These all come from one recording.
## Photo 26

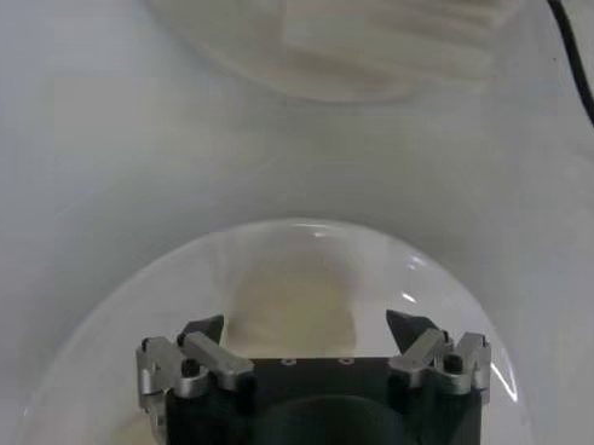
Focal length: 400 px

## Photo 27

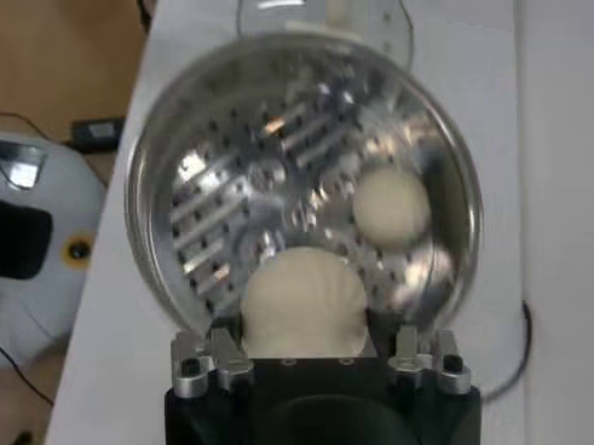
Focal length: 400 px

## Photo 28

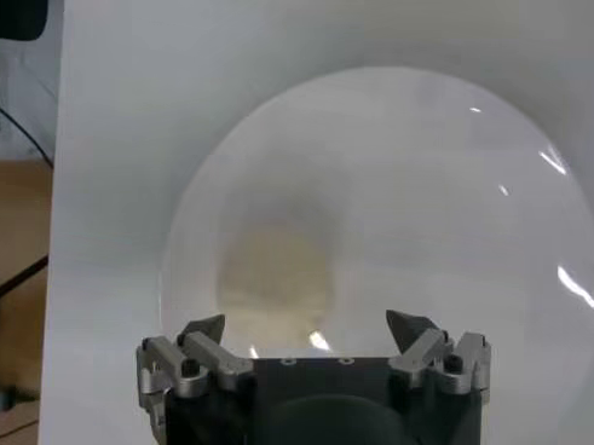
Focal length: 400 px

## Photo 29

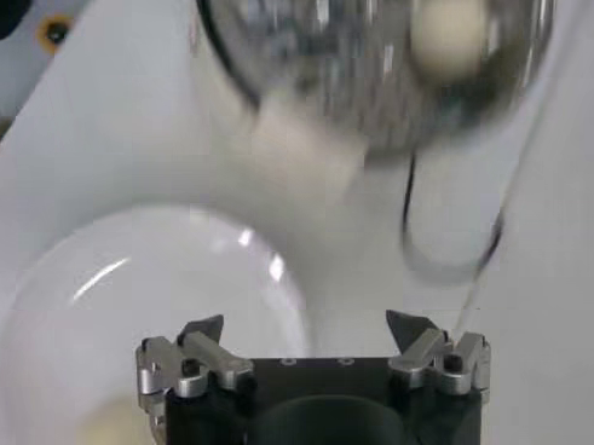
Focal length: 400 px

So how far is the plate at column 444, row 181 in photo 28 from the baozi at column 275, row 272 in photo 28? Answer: 5.4 inches
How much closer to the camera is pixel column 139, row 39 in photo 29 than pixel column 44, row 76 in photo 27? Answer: 34.2 inches
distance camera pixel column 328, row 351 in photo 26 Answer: 10.0 inches
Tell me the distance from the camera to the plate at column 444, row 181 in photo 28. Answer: 11.4 inches
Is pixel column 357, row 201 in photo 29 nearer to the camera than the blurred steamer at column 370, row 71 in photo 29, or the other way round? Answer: the blurred steamer at column 370, row 71 in photo 29
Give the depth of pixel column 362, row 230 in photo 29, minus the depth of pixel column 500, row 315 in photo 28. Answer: 8.7 inches
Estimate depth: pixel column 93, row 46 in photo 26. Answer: 9.5 inches
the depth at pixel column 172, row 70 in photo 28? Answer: 10.9 inches
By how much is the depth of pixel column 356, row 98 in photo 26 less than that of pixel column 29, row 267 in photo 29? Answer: 4.4 inches
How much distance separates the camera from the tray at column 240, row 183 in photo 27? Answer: 15.3 inches
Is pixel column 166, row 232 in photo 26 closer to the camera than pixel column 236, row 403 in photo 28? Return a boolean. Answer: false
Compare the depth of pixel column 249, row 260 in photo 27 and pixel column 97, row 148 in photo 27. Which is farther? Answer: pixel column 97, row 148 in photo 27
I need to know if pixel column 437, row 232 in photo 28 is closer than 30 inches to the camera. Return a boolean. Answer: true
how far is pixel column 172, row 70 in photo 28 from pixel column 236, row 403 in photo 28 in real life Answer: 9.0 inches
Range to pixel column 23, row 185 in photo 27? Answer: 39.0 inches
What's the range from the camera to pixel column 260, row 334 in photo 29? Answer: 18.0 inches
